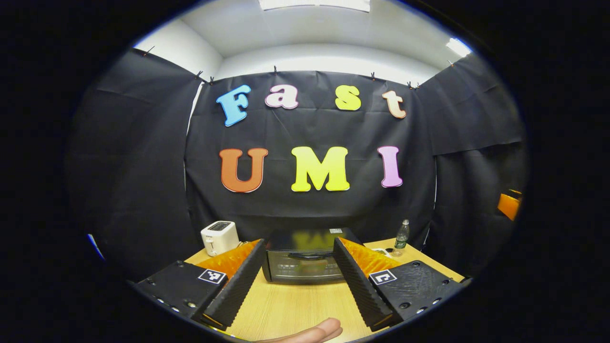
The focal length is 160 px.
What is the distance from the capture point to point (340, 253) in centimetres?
12.0

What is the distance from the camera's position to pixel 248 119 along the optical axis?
2.800 feet

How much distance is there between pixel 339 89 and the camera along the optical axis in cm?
88.9

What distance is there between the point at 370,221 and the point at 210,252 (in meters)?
0.854

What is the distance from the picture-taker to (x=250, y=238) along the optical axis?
2.553ft

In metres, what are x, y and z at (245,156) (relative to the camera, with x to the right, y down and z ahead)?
(-0.332, -0.124, 0.834)

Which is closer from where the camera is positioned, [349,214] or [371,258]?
[371,258]

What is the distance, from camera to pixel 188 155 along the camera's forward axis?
2.477 feet

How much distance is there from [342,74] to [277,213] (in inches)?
46.96

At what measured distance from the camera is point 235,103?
852 mm

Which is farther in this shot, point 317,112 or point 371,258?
point 317,112

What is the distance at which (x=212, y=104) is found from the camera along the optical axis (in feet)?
2.736

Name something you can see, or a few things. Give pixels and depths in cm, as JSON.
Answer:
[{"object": "dark handle bar", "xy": [305, 256], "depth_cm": 36.1}, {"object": "bottle", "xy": [401, 236], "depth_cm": 48.6}]

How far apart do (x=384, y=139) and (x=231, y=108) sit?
102.9 cm

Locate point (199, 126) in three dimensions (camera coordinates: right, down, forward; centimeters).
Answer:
(-68.4, -36.7, 78.8)

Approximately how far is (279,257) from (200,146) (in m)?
0.854

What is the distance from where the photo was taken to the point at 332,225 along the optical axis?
2.560 feet
